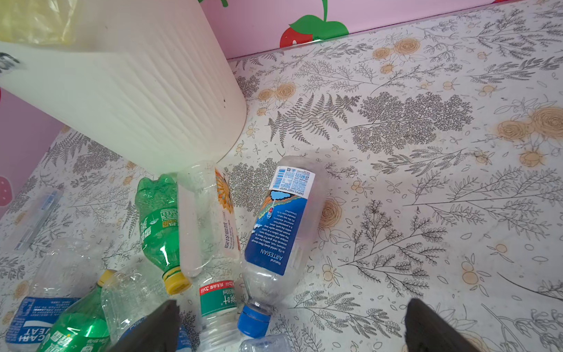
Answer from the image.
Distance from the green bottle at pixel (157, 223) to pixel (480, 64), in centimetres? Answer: 48.9
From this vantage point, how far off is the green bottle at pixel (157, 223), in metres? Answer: 0.303
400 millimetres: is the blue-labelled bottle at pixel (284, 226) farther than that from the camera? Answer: no
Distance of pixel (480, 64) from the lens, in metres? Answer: 0.321
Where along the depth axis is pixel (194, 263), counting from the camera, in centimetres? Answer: 25.9
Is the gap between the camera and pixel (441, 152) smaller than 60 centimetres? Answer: yes
